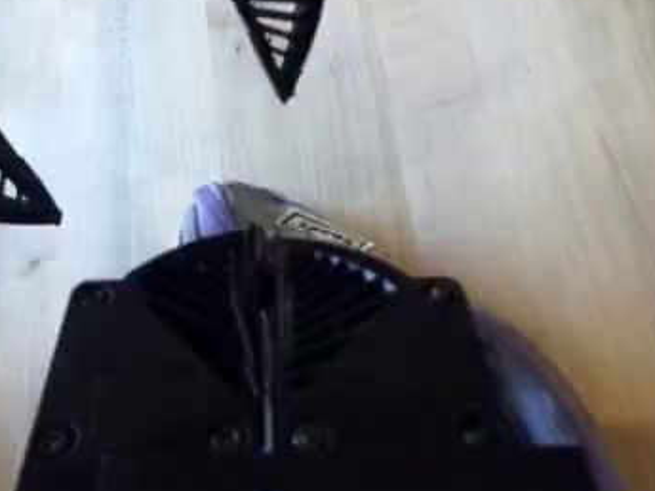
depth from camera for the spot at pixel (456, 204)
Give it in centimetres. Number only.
33.8
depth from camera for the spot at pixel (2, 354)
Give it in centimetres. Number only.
35.4
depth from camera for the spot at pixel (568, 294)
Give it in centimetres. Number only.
32.0
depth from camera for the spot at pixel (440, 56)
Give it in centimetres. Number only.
35.8
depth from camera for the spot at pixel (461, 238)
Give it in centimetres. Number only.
33.3
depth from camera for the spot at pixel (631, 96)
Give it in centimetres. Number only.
33.8
